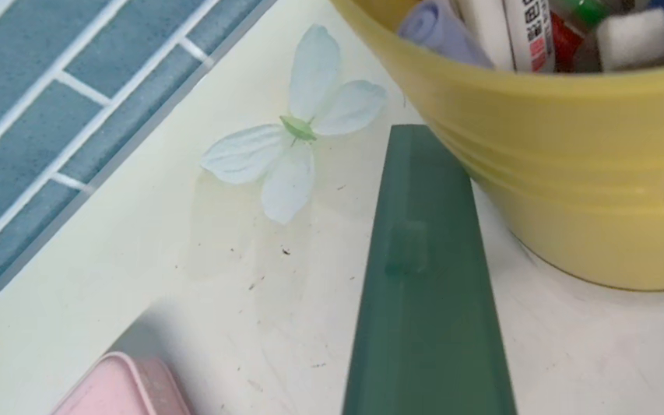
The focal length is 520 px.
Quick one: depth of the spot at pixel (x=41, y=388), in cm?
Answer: 34.2 cm
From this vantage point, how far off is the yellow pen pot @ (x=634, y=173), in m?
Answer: 0.072 m
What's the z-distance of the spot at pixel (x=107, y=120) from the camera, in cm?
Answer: 38.4 cm
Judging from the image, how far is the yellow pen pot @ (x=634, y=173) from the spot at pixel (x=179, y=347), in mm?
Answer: 266 mm
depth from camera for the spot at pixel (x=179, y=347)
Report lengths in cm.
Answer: 29.6 cm
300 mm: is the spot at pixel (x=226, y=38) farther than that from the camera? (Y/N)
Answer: Y
